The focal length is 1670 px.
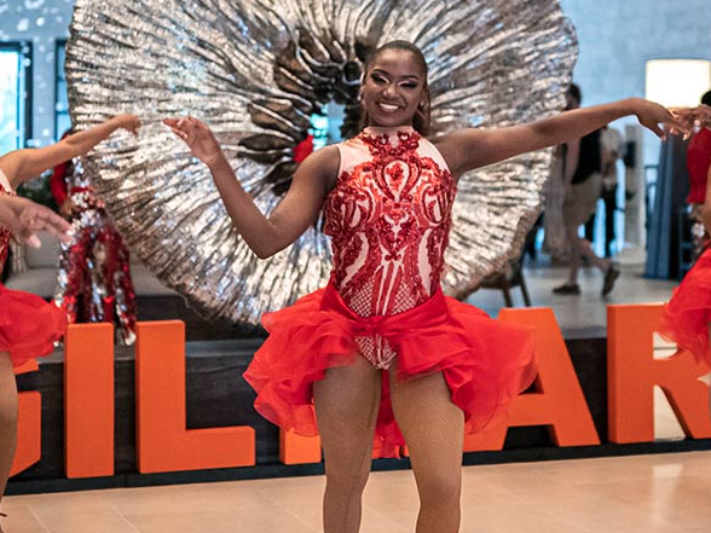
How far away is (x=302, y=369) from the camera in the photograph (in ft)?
13.1

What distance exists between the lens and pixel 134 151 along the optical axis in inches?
262

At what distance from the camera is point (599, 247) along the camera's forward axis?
21040 mm

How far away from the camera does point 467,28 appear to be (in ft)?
23.6

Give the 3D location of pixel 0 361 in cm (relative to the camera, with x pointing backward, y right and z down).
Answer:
(-519, -111, 30)

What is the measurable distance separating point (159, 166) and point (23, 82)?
50.5 ft

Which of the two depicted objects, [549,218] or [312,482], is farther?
[549,218]

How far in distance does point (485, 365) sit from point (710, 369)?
2.55 meters

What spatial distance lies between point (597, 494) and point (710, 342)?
2.33 ft

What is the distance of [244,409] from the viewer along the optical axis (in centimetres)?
668

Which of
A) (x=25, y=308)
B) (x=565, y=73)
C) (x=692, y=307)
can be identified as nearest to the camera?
(x=25, y=308)

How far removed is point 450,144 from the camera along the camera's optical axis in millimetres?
4179

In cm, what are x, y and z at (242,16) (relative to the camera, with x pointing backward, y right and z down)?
(-678, -46, -102)

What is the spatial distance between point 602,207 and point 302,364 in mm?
17349

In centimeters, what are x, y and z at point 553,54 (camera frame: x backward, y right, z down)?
(-731, 87, -93)

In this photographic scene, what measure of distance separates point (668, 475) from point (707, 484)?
0.70 ft

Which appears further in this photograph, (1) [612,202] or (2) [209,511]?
(1) [612,202]

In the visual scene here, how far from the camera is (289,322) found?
13.5ft

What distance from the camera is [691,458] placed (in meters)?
7.07

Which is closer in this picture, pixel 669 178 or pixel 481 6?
pixel 481 6

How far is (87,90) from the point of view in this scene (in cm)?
651

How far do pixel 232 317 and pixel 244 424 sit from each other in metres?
0.45

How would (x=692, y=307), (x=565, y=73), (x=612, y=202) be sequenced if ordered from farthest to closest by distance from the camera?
(x=612, y=202) → (x=565, y=73) → (x=692, y=307)
